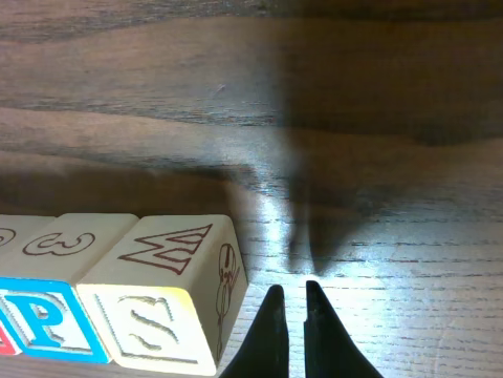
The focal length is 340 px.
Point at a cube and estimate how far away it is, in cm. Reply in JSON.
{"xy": [161, 290], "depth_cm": 7.5}
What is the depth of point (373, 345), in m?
0.11
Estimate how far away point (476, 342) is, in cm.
10.4
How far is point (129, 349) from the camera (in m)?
0.09
